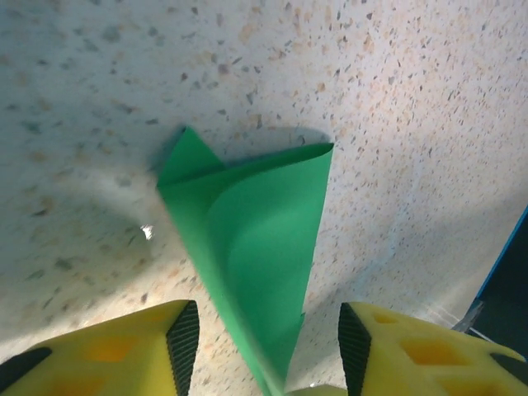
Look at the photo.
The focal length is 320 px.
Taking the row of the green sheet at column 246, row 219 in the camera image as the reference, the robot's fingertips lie below it.
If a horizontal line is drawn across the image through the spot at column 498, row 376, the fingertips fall above it.
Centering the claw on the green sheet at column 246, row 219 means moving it 0.8 centimetres to the left and 1.6 centimetres up.
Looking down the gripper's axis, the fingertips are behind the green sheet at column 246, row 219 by 2.7 centimetres.
